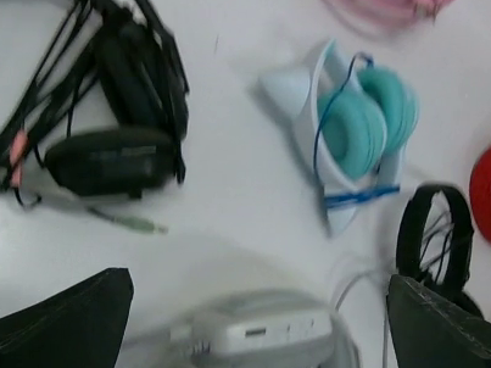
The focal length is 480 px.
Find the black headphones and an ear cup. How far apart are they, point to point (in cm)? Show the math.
Black headphones: at (412, 240), depth: about 48.6 cm
Ear cup: at (355, 124), depth: about 42.5 cm
Gap across the image: about 12.5 cm
Depth gap = 48.6 - 42.5 = 6.1 cm
Distance = sqrt(gap across the image^2 + depth gap^2) = sqrt(12.5^2 + 6.1^2) = 13.9 cm
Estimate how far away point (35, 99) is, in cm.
30.1
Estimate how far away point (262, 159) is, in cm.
45.4
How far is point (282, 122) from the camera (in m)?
0.471
